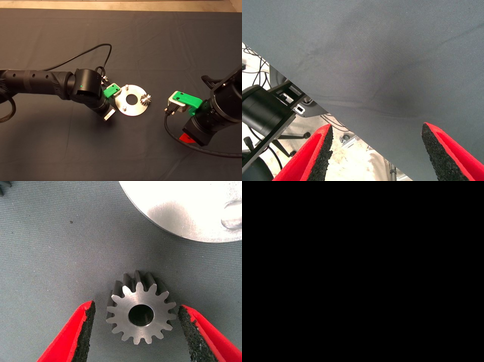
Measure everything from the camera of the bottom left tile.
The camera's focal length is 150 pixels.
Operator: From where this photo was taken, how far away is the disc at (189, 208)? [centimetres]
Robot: 8.3 cm from the camera.
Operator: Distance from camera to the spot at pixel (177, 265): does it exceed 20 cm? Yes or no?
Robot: no
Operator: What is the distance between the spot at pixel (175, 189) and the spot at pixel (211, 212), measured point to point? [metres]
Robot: Best guess: 0.025 m.
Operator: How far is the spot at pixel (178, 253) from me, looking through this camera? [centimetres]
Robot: The spot at pixel (178, 253) sits about 10.0 cm away.
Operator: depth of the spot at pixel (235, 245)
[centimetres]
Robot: It's roughly 9.7 cm from the lens.
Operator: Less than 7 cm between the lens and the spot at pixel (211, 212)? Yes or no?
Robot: no
